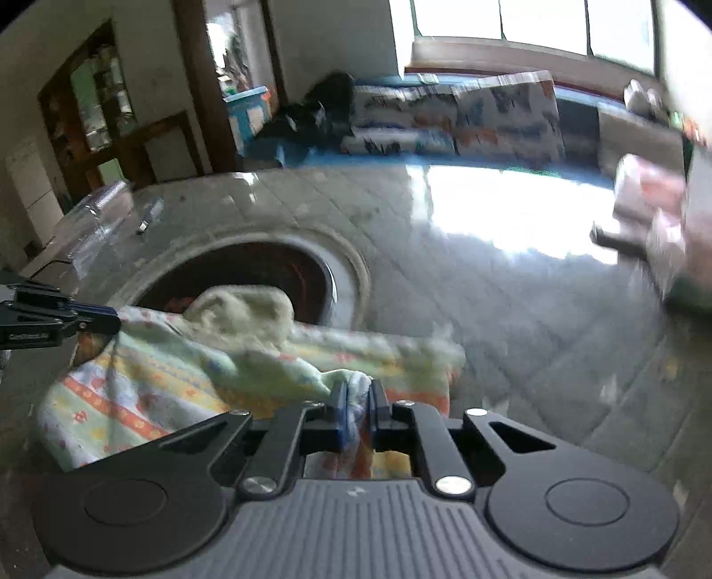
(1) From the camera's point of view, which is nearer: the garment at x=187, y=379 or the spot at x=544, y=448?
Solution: the spot at x=544, y=448
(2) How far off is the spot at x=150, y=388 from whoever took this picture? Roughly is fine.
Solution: 18 cm
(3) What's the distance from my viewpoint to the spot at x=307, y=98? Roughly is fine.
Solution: 163 cm
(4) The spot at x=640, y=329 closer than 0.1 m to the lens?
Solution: no
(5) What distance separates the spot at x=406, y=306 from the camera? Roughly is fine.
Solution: 25 cm
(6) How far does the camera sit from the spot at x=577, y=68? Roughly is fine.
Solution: 149 cm
